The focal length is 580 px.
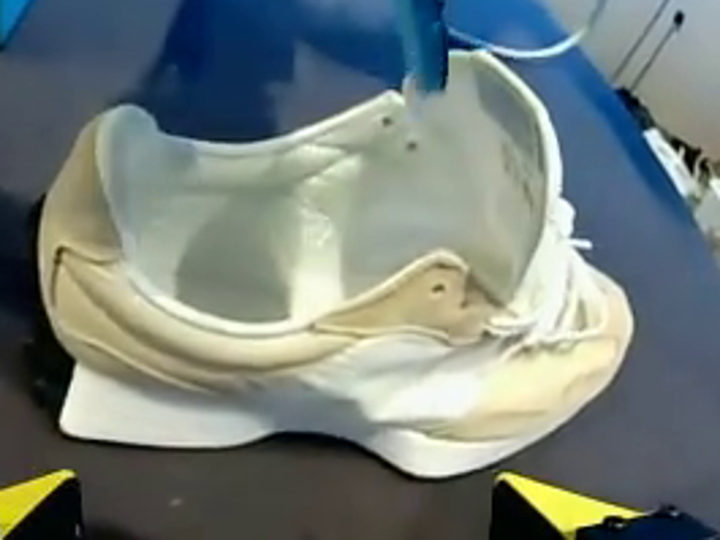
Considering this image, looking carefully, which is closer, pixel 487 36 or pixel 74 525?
pixel 74 525

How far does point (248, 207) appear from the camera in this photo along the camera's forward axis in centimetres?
21.7

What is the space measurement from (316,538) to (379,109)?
169mm

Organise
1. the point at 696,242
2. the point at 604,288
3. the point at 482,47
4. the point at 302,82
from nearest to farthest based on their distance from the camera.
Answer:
the point at 604,288
the point at 302,82
the point at 696,242
the point at 482,47

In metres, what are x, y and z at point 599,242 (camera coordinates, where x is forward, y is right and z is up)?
(0.423, 0.188, 0.021)

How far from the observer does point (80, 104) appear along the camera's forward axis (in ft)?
1.025

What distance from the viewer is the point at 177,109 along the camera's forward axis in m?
0.340

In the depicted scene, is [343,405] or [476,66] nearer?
[476,66]

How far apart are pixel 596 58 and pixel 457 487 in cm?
248.2

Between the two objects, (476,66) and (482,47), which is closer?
(476,66)

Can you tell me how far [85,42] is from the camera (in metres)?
0.351

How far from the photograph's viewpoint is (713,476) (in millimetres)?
321

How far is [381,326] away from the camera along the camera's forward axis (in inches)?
6.75

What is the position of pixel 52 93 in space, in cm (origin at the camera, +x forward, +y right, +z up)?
(31.0, -18.9, 11.1)

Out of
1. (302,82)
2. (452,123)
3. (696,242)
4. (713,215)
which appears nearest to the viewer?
(452,123)

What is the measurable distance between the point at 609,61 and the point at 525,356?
2.488 m

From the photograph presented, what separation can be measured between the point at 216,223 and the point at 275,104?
19.0 centimetres

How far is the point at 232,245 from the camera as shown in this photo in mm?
219

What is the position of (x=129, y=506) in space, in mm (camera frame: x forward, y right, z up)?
(195, -86, -92)

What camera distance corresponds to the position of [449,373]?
0.213 metres

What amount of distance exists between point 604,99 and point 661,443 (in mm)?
446

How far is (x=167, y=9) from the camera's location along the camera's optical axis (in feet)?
1.343

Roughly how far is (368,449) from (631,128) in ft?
1.728
